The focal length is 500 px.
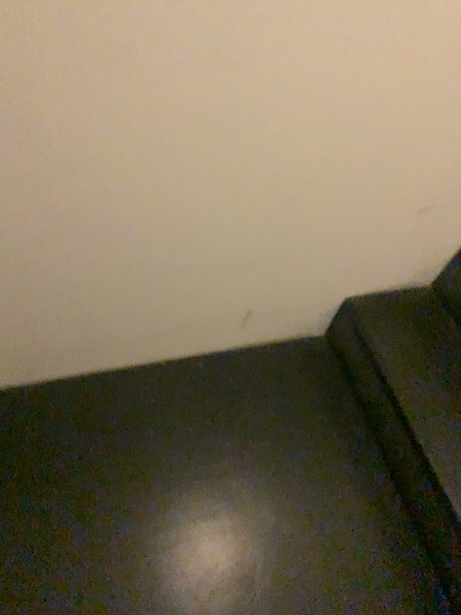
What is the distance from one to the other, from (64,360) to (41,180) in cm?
55

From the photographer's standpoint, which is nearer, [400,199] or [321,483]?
[400,199]

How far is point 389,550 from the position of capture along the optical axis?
114 centimetres

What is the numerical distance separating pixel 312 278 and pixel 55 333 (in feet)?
1.98

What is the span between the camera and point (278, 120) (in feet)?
2.62

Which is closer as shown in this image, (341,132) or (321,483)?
(341,132)

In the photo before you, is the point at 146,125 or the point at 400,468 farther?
the point at 400,468

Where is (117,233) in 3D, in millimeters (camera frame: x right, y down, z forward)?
(-201, -122, 906)

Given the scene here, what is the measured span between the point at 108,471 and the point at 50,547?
7.4 inches

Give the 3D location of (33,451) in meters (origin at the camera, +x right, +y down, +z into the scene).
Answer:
(-0.44, 0.34, 1.14)

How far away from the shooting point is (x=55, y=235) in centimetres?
87

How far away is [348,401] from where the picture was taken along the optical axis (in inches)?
53.5

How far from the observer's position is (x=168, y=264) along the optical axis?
1019mm

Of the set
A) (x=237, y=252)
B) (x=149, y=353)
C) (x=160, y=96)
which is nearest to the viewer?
(x=160, y=96)

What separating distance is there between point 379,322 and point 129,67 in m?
0.91

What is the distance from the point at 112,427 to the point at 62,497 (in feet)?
0.61

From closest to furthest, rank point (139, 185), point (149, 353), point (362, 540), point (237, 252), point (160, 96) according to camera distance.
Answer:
point (160, 96) < point (139, 185) < point (237, 252) < point (362, 540) < point (149, 353)

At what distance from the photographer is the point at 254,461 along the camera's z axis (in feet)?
3.99

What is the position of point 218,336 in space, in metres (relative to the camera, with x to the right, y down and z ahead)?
(-0.03, 0.09, 1.31)

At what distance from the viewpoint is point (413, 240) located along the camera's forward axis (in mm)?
1194

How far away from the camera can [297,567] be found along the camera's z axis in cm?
110

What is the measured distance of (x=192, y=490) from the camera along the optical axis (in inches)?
45.4

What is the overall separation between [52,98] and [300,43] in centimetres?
35
